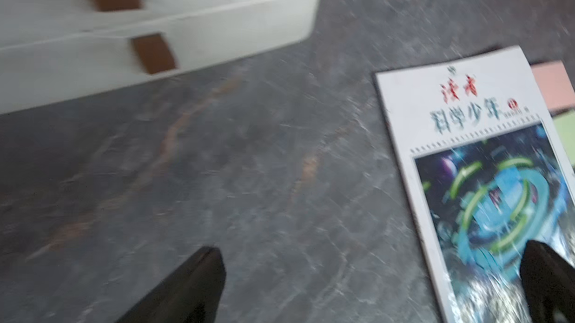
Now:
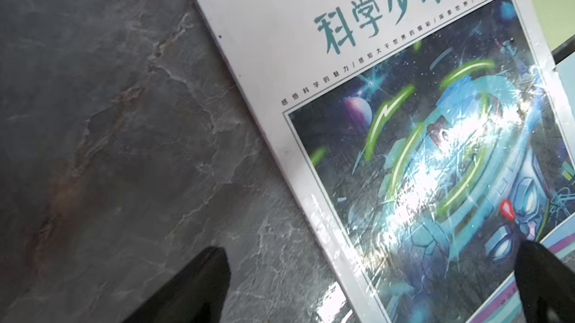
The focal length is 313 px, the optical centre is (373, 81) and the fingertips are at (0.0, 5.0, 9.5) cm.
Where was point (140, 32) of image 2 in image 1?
[352, 102]
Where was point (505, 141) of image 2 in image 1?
[539, 216]
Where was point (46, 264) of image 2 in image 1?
[294, 199]
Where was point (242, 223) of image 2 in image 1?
[380, 213]
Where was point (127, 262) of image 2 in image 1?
[326, 213]
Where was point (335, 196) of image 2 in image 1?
[432, 212]
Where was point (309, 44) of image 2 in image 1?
[426, 124]
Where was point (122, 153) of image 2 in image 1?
[334, 156]
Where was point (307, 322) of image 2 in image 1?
[406, 292]
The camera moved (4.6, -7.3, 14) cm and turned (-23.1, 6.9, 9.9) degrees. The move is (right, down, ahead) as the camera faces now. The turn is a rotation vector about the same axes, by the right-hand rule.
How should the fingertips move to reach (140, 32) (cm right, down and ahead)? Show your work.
Same point in image 1: (352, 102)
Lens distortion: small
With the camera's turn undone = (352, 102) rotated by (23.1, -6.9, -9.9) degrees = (304, -21)
Shift in x = 304 - 140 = 164 px
Pixels from centre = 304 - 373 = -69 px
Depth = (focal length * move right - pixels from centre * move ahead) / shift = (313 * 4.6 - (-69) * 14) / 164 = (1439.8 - (-966)) / 164 = 2405.8 / 164 = 14.7 cm
Right of the camera = (x - centre x) * depth / focal length = (140 - 373) * 14.7 / 313 = -10.9 cm
Down from the camera = (y - centre y) * depth / focal length = (32 - 81) * 14.7 / 313 = -2.3 cm
From the fingertips = (right, down, depth) - fingertips = (-10.9, -2.3, 14.7) - (0.0, 5.0, 9.5) = (-10.9, -7.3, 5.2) cm
Between the fingers? no
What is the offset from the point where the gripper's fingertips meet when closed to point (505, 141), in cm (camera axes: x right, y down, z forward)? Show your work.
Same point in image 1: (539, 216)
Lens distortion: small, but non-square pixels can throw off triangulation
Estimated depth: about 21.2 cm
Right of the camera: about 9.0 cm
Down from the camera: about 3.9 cm
From the fingertips = (right, down, depth) - fingertips = (9.0, 3.9, 21.2) - (0.0, 5.0, 9.5) = (9.0, -1.1, 11.7) cm
Between the fingers? no
